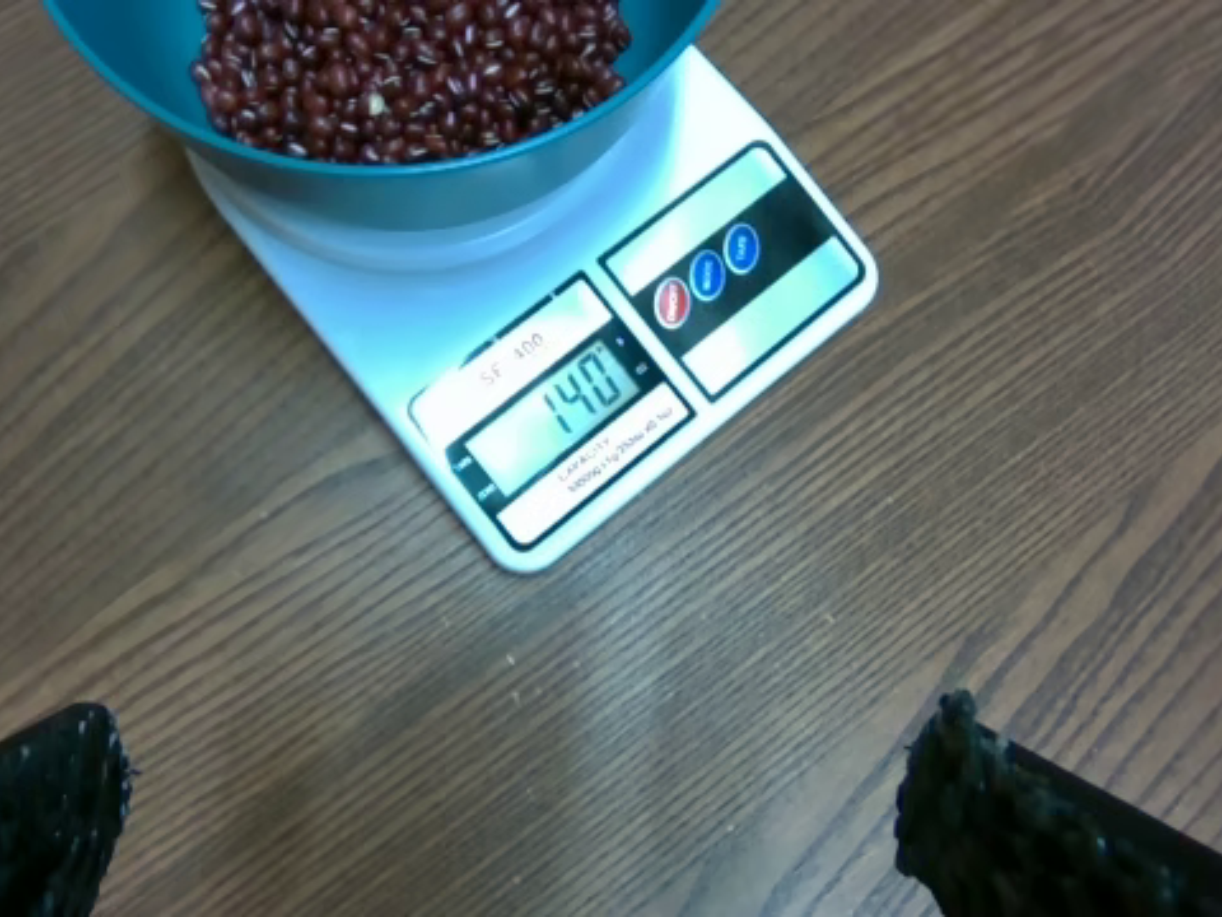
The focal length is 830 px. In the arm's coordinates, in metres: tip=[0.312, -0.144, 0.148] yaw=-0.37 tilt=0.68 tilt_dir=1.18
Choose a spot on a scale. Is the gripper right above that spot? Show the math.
Scale: pixel (719, 332)
Going straight down, the gripper lands at: (519, 687)
Error right in the picture ~ 0.060 m
Error up in the picture ~ 0.106 m
Picture right, in the arm's axes = (cos(yaw), sin(yaw)) = (cos(-0.37), sin(-0.37)) = (0.932, -0.362)
Picture up, in the arm's axes = (-sin(yaw), cos(yaw)) = (0.362, 0.932)
Move = error right * picture right + error up * picture up = 0.060 * (0.932, -0.362) + 0.106 * (0.362, 0.932) = (0.094, 0.077) m
Goal = tip + move = (0.312, -0.144) + (0.094, 0.077) = (0.406, -0.067) m
Distance to move = sqrt(0.094**2 + 0.077**2) = 0.122 m
Lined up (within 0.02 m)? 0.122 >= 0.02, so no
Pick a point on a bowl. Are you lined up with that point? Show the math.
Bowl: pixel (375, 184)
Going straight down, the gripper lands at: (519, 687)
Error right in the picture ~ -0.032 m
Error up in the picture ~ 0.107 m
Picture right, in the arm's axes = (cos(yaw), sin(yaw)) = (cos(-0.37), sin(-0.37)) = (0.932, -0.362)
Picture up, in the arm's axes = (-sin(yaw), cos(yaw)) = (0.362, 0.932)
Move = error right * picture right + error up * picture up = -0.032 * (0.932, -0.362) + 0.107 * (0.362, 0.932) = (0.009, 0.111) m
Goal = tip + move = (0.312, -0.144) + (0.009, 0.111) = (0.321, -0.033) m
Distance to move = sqrt(0.009**2 + 0.111**2) = 0.111 m
Lined up (within 0.02 m)? 0.111 >= 0.02, so no
